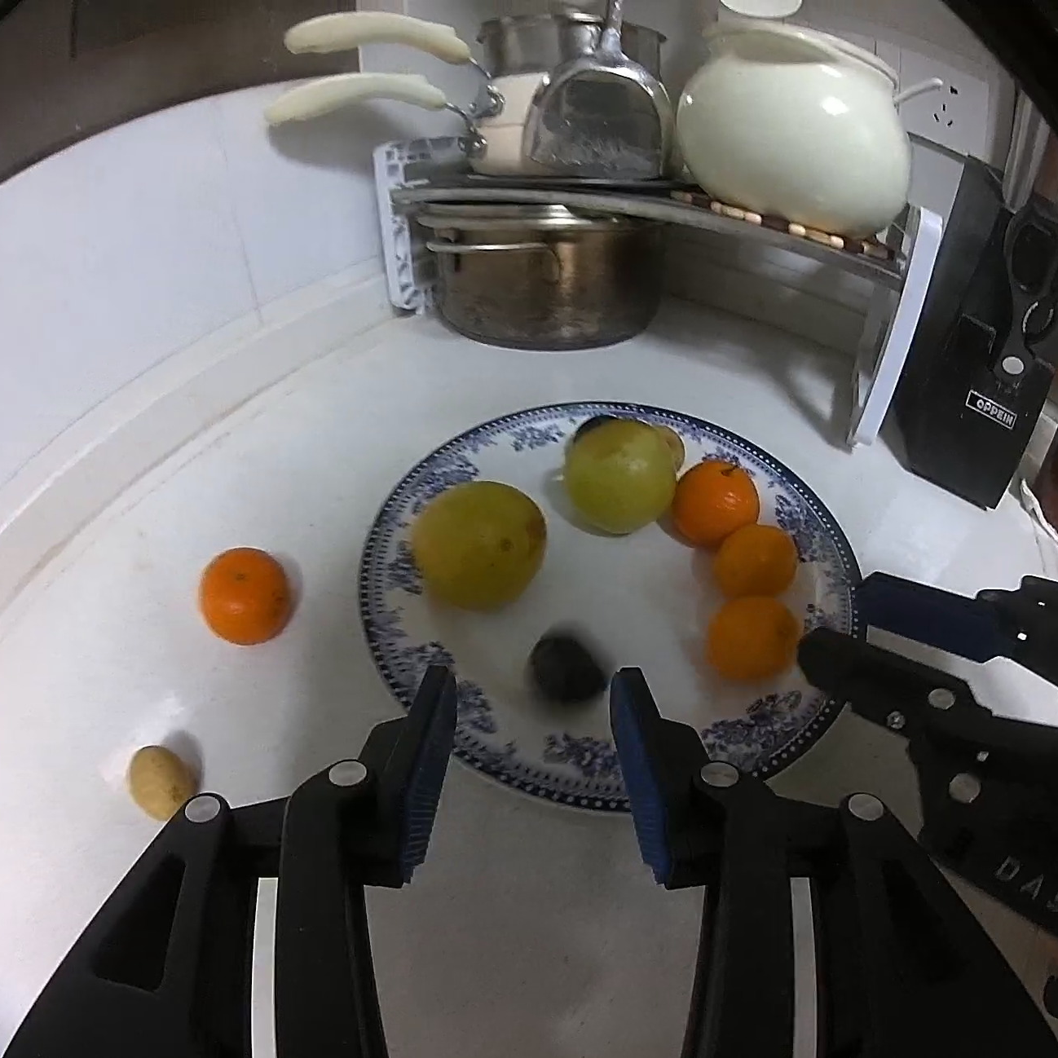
Input: If a detector's box slid from the small round fruit located at (482, 535) onto the orange located at (242, 586) by mistake, did it slide right or left?
[A] left [B] right
Output: A
Input: In this frame rotated by 180 degrees, is the small round fruit located at (482, 535) to the left or right of the orange located at (242, 586)?
[A] left [B] right
Output: A
